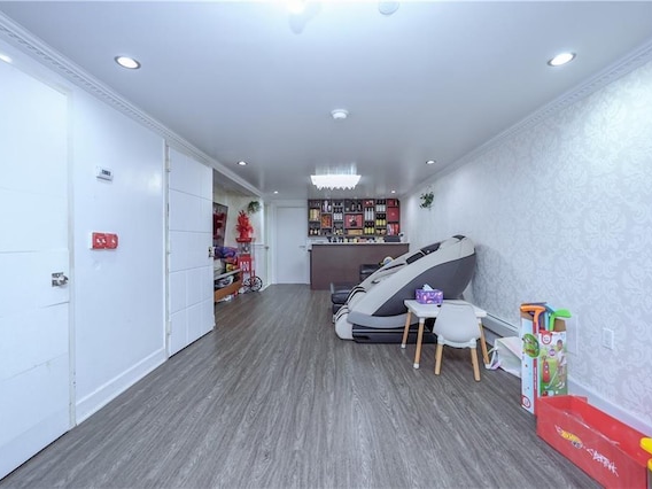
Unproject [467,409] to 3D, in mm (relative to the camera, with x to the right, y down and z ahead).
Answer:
(1016, 1186, 2082)

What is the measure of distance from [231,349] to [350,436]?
74.6 inches

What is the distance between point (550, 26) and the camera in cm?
157

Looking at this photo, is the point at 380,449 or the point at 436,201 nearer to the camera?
the point at 380,449

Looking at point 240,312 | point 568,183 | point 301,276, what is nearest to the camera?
point 568,183

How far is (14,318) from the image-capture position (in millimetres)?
1484

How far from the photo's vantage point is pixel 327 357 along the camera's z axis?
9.79ft

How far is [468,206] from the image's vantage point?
406cm

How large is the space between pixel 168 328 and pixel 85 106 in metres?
2.10

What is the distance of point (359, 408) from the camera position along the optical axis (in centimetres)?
208

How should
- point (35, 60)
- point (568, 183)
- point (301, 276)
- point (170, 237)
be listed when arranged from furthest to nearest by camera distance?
point (301, 276)
point (170, 237)
point (568, 183)
point (35, 60)

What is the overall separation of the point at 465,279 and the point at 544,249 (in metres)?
1.05

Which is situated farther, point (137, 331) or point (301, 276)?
point (301, 276)

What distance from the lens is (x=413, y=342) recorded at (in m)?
3.40

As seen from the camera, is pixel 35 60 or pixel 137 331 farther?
pixel 137 331

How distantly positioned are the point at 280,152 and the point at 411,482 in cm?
341

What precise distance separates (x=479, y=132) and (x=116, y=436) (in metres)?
4.11

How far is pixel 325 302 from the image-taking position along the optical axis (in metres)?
5.73

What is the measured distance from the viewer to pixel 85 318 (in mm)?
1929

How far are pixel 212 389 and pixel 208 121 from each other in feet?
7.91

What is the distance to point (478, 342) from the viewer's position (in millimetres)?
3541

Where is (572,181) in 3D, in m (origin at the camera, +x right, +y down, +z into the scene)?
(1.93, -0.49, 2.30)

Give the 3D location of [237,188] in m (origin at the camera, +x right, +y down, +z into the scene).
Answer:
(-1.77, -1.10, 5.54)
